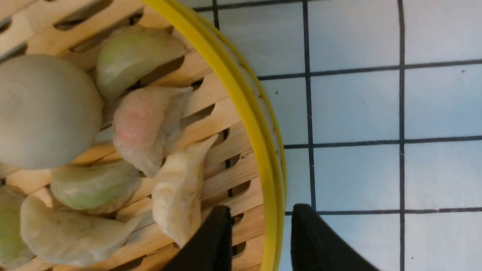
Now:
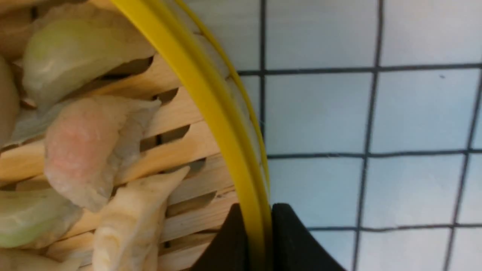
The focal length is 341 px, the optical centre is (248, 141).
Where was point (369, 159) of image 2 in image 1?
[406, 144]
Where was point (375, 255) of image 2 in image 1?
[421, 237]
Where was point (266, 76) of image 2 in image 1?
[311, 78]
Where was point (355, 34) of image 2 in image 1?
[382, 39]
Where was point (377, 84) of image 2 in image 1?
[405, 79]
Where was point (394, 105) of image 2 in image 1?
[422, 96]
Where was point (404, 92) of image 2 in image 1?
[430, 84]
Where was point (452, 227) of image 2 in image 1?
out of view
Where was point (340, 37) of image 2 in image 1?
[370, 43]
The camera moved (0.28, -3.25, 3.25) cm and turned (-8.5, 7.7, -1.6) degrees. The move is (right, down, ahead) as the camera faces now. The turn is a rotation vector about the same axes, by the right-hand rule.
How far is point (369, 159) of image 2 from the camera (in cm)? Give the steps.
Same point in image 1: (406, 144)
Lens distortion: small
Corrected for the turn = (406, 144) rotated by (8.5, -7.7, 1.6) degrees = (355, 98)
Disparity in y = 98 - 159 = -61 px
Pixels from centre = 98 - 141 = -43 px
Depth = (focal length * move down - pixels from centre * move ahead) / disparity = (341 * (-3.25) - (-43) * 3.25) / (-61) = (-1108.25 - (-139.75)) / (-61) = -968.5 / (-61) = 15.9 cm
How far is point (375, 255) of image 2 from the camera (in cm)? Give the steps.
Same point in image 1: (421, 237)
Lens distortion: small
Corrected for the turn = (421, 237) rotated by (8.5, -7.7, 1.6) degrees = (361, 184)
Disparity in y = 184 - 255 = -71 px
Pixels from centre = 184 - 141 = 43 px
Depth = (focal length * move down - pixels from centre * move ahead) / disparity = (341 * (-3.25) - 43 * 3.25) / (-71) = (-1108.25 - 139.75) / (-71) = -1248 / (-71) = 17.6 cm
